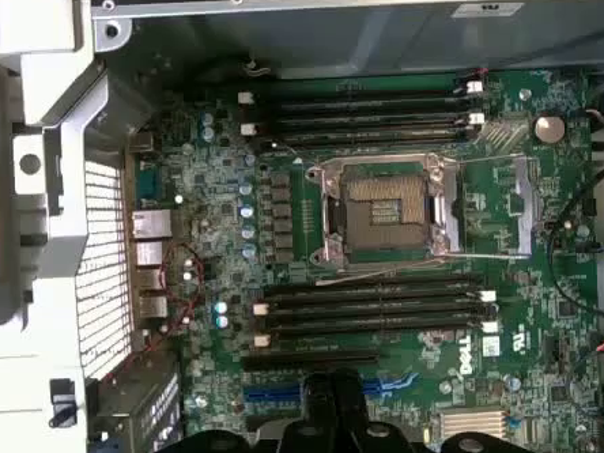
Give the depth of the open processor socket at (388, 210) relative to the camera. Approximately 35.9 cm.
Please tell me the depth of the spot at (132, 408) as seen from the camera. Approximately 26.0 cm.
Could you estimate how far the spot at (142, 389) is from the camera? Approximately 28.7 cm.
I'd like the distance from the camera to the spot at (521, 403). Approximately 36.5 cm.
From where this photo was taken, how far away is the spot at (229, 373)? Approximately 36.1 cm.
